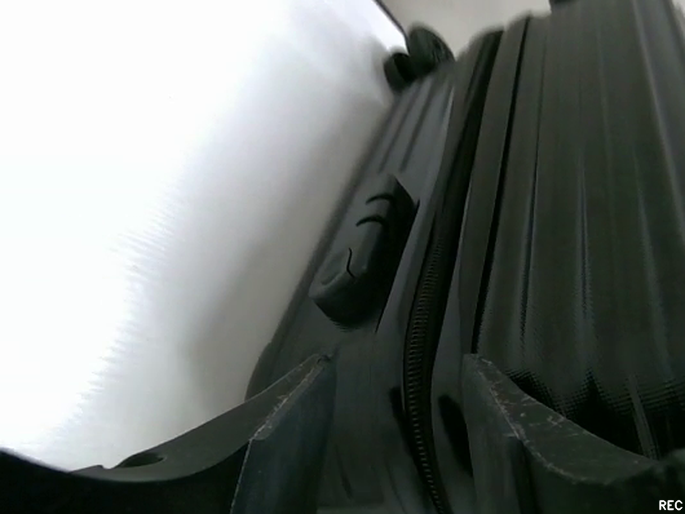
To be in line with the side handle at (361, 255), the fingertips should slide 1.6 centimeters to the left.
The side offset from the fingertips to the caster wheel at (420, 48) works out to 1.1 centimeters to the right.
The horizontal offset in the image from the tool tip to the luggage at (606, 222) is 6.9 centimeters to the right.
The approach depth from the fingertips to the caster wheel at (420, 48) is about 33.9 centimeters.
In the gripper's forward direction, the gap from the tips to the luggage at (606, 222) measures 4.4 centimeters.
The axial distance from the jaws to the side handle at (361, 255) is 6.3 centimeters.
